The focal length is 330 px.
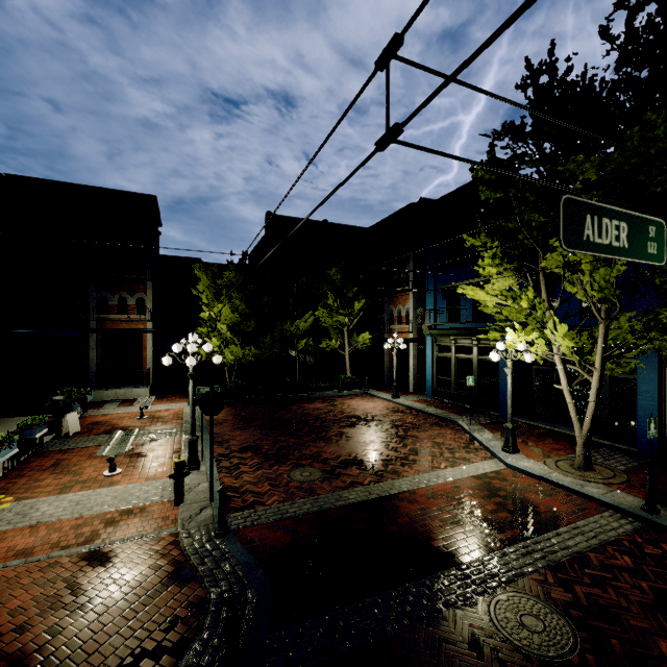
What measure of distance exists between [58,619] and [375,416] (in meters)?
12.4

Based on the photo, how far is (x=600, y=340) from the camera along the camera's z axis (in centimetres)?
866

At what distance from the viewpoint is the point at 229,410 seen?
657 inches

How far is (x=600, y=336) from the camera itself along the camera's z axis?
28.5 ft

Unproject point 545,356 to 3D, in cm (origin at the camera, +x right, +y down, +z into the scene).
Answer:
(619, 68, 973)

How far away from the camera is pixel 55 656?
3873mm

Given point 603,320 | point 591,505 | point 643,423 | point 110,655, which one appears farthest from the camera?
point 643,423

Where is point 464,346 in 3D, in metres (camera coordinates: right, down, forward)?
(6.75, 0.67, 17.20)

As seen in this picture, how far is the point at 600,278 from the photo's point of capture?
25.3 ft

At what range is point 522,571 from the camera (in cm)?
536

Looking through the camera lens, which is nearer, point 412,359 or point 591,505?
point 591,505

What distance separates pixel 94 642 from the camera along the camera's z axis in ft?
13.4

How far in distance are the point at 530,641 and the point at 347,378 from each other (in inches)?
692

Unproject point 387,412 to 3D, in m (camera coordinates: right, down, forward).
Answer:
(2.62, 3.83, 16.25)

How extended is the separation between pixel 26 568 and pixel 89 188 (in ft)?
70.9

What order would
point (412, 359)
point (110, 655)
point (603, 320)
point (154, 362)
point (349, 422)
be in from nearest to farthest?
1. point (110, 655)
2. point (603, 320)
3. point (349, 422)
4. point (412, 359)
5. point (154, 362)

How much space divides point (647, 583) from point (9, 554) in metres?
10.3

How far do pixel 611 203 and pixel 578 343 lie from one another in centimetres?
399

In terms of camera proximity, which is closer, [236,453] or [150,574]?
[150,574]

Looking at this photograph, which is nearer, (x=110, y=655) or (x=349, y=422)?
(x=110, y=655)

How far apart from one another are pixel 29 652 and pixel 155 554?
180 centimetres

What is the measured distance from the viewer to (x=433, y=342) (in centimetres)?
1911

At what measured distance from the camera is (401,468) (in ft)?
31.1
